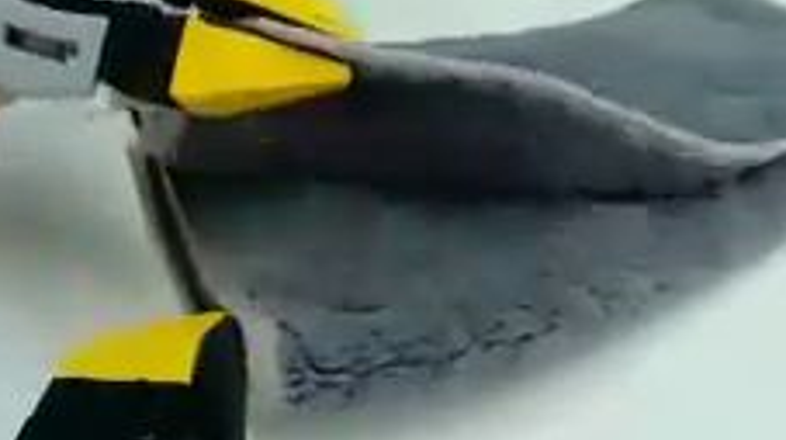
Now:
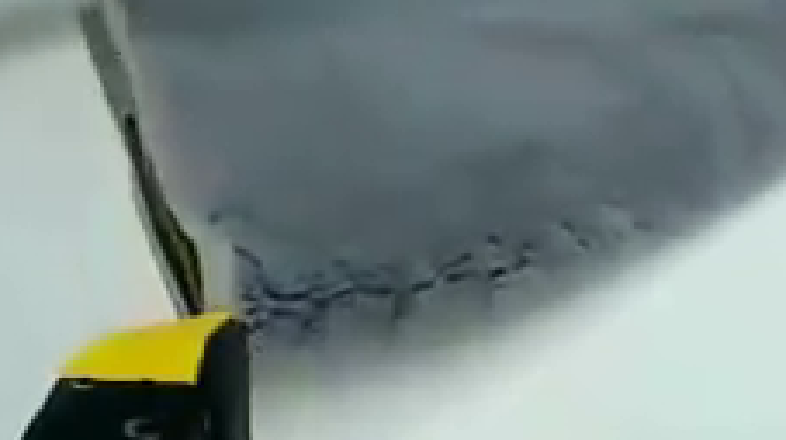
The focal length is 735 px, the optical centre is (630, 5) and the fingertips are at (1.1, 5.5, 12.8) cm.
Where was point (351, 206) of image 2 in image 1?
[385, 270]
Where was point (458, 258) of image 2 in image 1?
[493, 326]
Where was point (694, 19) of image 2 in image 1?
[705, 69]
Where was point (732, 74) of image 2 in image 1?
[743, 127]
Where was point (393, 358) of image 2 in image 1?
[422, 414]
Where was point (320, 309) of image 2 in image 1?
[362, 380]
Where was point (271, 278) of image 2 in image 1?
[314, 351]
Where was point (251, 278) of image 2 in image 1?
[293, 351]
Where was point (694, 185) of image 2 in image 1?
[710, 245]
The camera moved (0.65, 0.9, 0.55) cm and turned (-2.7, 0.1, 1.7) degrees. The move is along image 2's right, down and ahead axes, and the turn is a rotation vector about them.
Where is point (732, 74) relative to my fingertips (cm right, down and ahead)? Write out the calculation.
In image 1: (743, 127)
Lens distortion: too large to triangulate
Depth by eye ≈ 27.0 cm
Right of the camera = (x − centre x) × depth / focal length = (732 − 630) × 27.0 / 735 = 3.7 cm
Down from the camera = (y − centre y) × depth / focal length = (74 − 5) × 27.0 / 735 = 2.5 cm
Offset = (right, down, depth) − fingertips = (3.7, 2.5, 27.0) − (1.1, 5.5, 12.8) = (2.6, -3.0, 14.2) cm
Between the fingers? no
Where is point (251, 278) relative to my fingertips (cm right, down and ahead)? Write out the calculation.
In image 1: (293, 351)
Lens distortion: too large to triangulate
Depth by eye ≈ 13.9 cm
Right of the camera ≈ -8.4 cm
Down from the camera ≈ 6.0 cm
Offset = (right, down, depth) − fingertips = (-8.4, 6.0, 13.9) − (1.1, 5.5, 12.8) = (-9.5, 0.5, 1.1) cm
Between the fingers? no
